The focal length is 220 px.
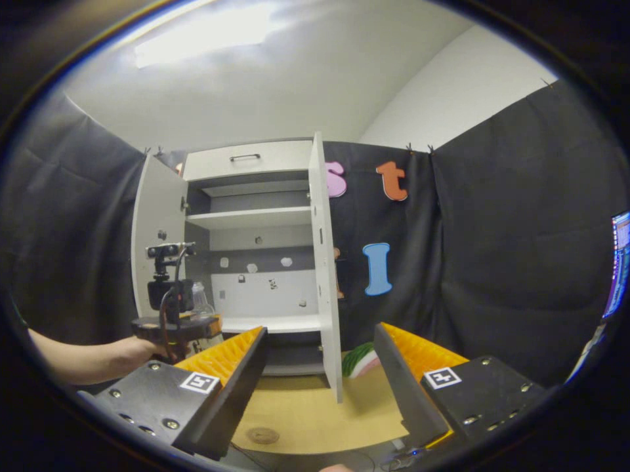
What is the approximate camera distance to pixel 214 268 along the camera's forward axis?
2.971 ft

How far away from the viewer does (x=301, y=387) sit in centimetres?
64.5

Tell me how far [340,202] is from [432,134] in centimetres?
110.9

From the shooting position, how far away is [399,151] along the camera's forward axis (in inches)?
48.63

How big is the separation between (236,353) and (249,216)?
691 millimetres

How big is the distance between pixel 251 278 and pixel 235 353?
2.894 feet

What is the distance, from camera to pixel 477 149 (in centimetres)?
83.2

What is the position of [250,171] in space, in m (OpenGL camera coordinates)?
(-0.236, 0.268, -0.710)

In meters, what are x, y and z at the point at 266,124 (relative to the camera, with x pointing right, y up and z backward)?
(-0.652, 1.679, -2.383)

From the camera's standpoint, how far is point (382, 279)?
1.067 meters

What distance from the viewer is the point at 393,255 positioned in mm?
1093

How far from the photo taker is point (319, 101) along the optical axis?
79.66 inches

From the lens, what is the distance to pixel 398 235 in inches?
43.77

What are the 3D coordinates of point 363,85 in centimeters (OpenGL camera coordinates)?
(54.0, 193.5, -174.5)

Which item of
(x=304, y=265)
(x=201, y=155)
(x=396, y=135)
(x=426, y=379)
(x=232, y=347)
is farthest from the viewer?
(x=396, y=135)

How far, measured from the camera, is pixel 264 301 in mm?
924

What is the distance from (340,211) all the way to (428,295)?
770 mm

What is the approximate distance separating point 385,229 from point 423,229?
0.248 meters

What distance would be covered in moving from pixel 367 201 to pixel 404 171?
0.384m

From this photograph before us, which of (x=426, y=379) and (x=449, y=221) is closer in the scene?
(x=426, y=379)

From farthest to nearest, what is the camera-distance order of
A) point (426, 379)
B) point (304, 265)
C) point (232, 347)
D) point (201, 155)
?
point (304, 265) → point (201, 155) → point (232, 347) → point (426, 379)

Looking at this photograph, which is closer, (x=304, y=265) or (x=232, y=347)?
(x=232, y=347)
